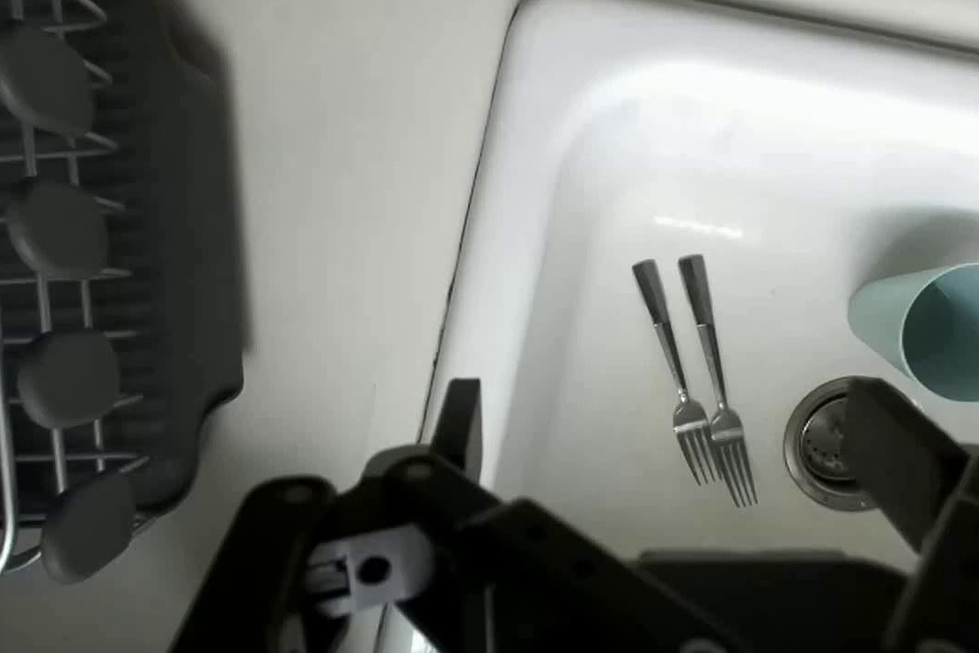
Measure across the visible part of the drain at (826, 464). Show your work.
True size: about 10.0 cm
Edge pixels: (814, 390), (833, 507)
Apparent size = sqrt((833 - 814)^2 + (507 - 390)^2) = 119 px
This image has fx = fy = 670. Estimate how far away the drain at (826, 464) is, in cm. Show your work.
Distance from the camera = focal length * true size / apparent size = 670 * 10.0 / 119 = 56.3 cm
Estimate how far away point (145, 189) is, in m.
0.33
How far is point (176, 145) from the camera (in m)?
0.35
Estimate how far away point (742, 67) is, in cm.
35.2
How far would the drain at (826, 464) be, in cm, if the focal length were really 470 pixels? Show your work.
Distance from the camera = focal length * true size / apparent size = 470 * 10.0 / 119 = 39.5 cm
